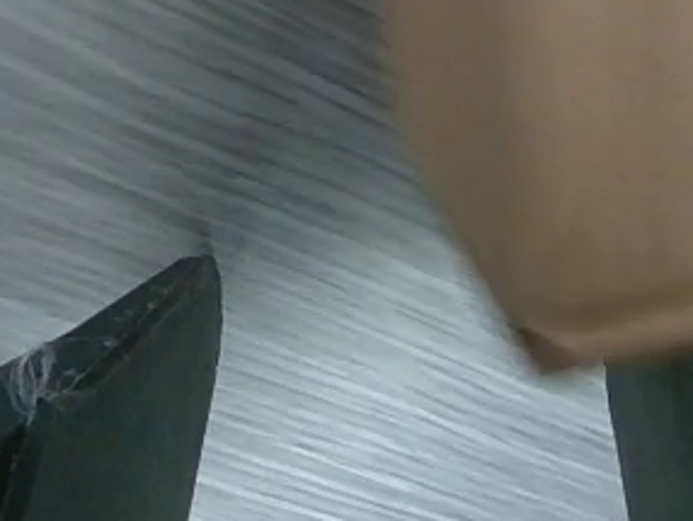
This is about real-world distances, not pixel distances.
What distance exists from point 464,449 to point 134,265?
7.1 cm

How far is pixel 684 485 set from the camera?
0.10 metres

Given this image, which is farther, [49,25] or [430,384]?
[430,384]

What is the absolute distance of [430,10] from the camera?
0.13 meters

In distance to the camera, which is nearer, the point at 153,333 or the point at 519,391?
the point at 153,333

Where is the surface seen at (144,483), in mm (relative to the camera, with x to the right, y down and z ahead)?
(-23, 26, 115)

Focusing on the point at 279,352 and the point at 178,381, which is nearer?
the point at 178,381

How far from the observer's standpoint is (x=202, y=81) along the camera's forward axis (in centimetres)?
14.1

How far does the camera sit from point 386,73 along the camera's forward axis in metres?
0.14

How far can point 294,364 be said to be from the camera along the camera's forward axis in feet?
0.55

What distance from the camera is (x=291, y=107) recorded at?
0.14m

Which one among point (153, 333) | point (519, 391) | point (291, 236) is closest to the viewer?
point (153, 333)

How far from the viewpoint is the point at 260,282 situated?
15.8 cm

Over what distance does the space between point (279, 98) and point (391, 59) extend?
0.059 feet

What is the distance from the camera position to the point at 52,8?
0.13 meters

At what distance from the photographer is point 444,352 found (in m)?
0.17

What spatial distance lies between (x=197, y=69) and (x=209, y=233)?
0.03m

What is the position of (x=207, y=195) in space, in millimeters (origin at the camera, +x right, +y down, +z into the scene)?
(-21, -10, 149)

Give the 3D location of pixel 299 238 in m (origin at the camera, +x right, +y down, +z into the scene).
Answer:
(-0.007, -0.004, 0.155)

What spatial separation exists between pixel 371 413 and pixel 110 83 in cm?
7.4

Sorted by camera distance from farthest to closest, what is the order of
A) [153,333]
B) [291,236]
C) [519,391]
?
[519,391] → [291,236] → [153,333]

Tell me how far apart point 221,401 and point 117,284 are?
0.03m

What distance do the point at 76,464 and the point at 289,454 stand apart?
8.4cm
